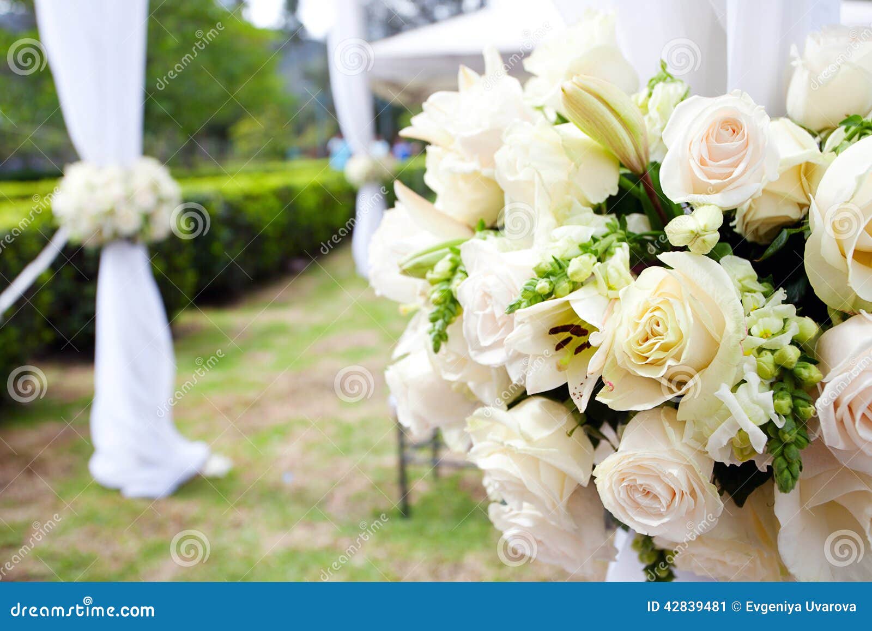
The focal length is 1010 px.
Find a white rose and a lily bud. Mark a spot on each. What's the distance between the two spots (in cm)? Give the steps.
White rose: pixel (674, 338), depth ~ 52.8 cm
Lily bud: pixel (608, 119), depth ~ 57.7 cm
Offset across the image ~ 12.7 cm
Depth offset = 57.7 - 52.8 = 4.9 cm
Total distance = sqrt(offset across the image**2 + depth offset**2) = sqrt(12.7**2 + 4.9**2) = 13.6 cm
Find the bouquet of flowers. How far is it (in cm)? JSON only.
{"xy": [116, 202], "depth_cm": 211.8}
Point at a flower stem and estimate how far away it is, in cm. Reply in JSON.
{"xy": [653, 196], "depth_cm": 59.9}
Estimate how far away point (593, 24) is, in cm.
61.8
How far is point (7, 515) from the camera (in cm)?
209.6
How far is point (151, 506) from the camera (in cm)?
213.5
